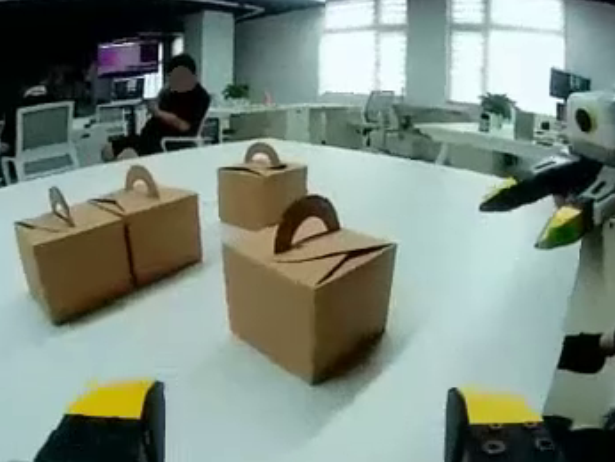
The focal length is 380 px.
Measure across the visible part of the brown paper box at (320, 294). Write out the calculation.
True size ≈ 13.7 cm
Edges: (238, 240), (381, 334)
Apparent size = √((381 - 238)² + (334 - 240)²) = 171 px
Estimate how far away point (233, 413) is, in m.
0.221
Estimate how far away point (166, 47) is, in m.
5.715
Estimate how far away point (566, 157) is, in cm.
32.1
